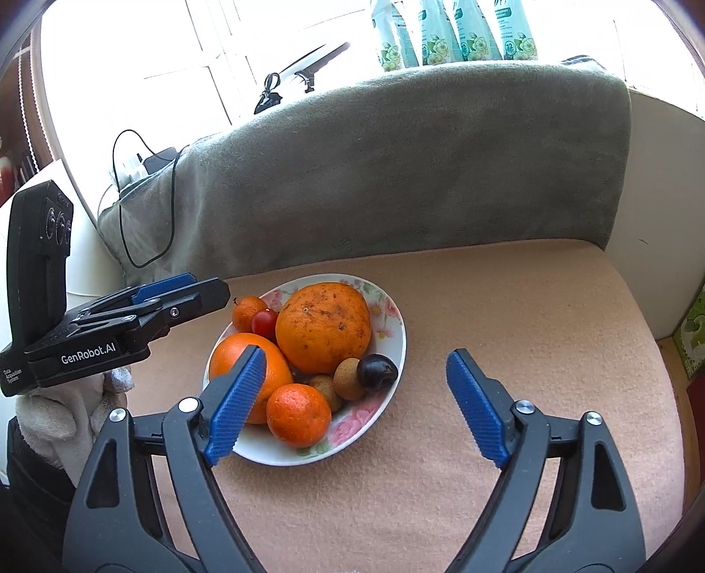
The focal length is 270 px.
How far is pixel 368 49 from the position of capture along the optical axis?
14.37 inches

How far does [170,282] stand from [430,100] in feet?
0.830

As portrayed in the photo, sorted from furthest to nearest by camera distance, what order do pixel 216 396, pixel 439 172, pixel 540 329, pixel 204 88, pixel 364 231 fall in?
pixel 204 88
pixel 364 231
pixel 439 172
pixel 540 329
pixel 216 396

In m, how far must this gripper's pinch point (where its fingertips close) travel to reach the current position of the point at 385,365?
0.032

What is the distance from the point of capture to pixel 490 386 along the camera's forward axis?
8.1cm

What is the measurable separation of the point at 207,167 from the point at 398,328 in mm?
242

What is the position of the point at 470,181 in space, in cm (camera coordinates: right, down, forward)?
(10.1, -8.4, 20.9)

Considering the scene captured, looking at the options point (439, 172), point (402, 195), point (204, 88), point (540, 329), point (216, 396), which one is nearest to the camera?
point (216, 396)

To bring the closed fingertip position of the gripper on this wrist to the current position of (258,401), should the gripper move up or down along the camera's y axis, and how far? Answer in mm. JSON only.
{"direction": "down", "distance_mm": 42}

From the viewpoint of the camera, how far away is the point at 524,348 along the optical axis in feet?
0.557

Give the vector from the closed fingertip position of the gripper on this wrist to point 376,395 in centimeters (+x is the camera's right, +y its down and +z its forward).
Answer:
(1.3, 3.7, 3.2)

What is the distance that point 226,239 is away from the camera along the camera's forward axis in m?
0.285

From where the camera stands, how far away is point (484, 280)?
22.6 centimetres

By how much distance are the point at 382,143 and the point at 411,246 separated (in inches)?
4.36

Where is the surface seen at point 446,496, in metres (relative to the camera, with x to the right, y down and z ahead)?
(0.054, 0.128, 0.114)

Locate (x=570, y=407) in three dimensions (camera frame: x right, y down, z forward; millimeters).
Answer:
(145, 86, 123)

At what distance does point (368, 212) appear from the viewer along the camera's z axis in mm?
252

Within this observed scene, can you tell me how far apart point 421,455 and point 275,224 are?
245 mm

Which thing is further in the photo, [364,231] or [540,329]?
[364,231]

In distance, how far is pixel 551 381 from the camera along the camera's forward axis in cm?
14.3

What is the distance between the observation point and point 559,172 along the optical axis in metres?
0.175

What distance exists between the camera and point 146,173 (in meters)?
0.321

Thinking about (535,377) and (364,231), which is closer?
(535,377)

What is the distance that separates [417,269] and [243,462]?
235 mm

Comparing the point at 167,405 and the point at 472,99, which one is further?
the point at 167,405

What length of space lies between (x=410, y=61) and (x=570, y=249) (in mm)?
307

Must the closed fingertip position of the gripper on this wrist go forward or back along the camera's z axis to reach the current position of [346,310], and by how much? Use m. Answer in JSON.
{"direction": "forward", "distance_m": 0.058}
